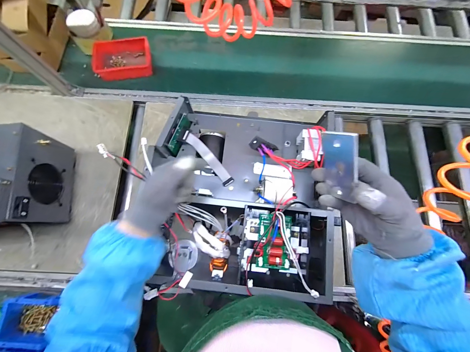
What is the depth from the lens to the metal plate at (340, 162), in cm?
25.3
